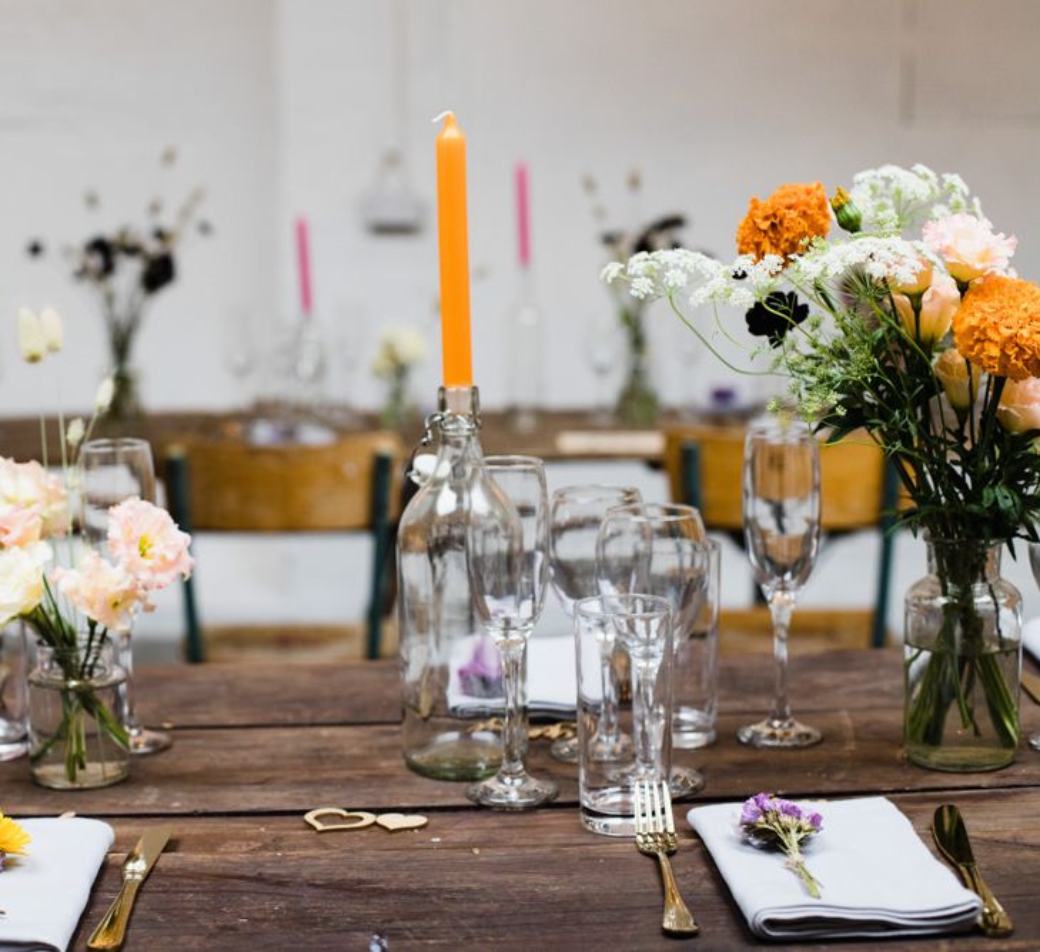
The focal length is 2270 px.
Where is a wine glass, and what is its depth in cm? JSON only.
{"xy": [510, 605], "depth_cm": 166.2}
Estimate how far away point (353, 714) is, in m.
1.928
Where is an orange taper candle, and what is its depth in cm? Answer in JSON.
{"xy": [454, 253], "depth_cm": 170.4}
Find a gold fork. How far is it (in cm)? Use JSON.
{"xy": [662, 849], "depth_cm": 157.8}
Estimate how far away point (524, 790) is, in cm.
169.7
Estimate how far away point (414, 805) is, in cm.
168.6
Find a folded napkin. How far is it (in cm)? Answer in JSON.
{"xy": [846, 874], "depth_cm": 151.2}
